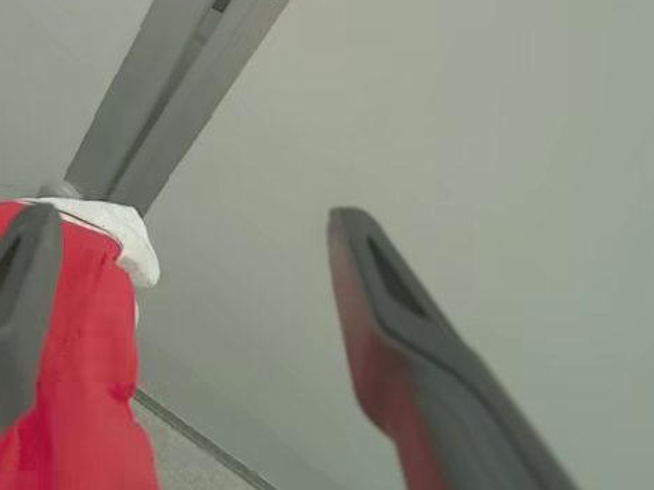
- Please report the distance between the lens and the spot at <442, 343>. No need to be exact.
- 3 inches
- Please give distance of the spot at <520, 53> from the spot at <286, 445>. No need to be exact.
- 15 inches
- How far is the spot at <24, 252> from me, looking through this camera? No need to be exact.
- 3 inches
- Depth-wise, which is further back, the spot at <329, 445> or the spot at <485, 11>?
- The spot at <329, 445>
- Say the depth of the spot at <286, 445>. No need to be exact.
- 25 inches
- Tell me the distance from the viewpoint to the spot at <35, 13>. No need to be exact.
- 18 inches
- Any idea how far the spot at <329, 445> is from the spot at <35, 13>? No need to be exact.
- 17 inches
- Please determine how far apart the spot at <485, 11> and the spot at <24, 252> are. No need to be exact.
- 16 inches
